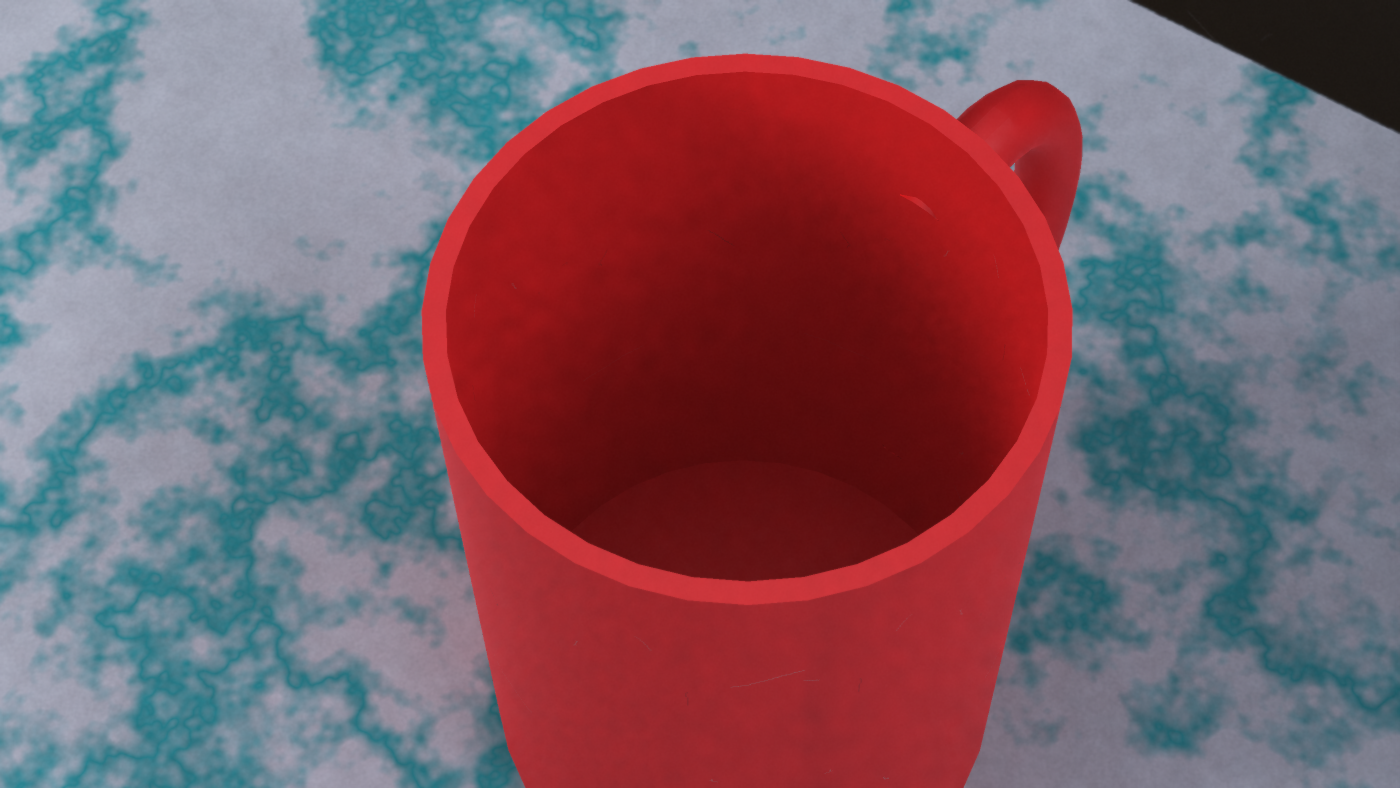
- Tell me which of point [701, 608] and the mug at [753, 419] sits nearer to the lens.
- It's point [701, 608].
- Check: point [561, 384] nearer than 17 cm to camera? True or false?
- False
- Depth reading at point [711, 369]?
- 37.6 cm.
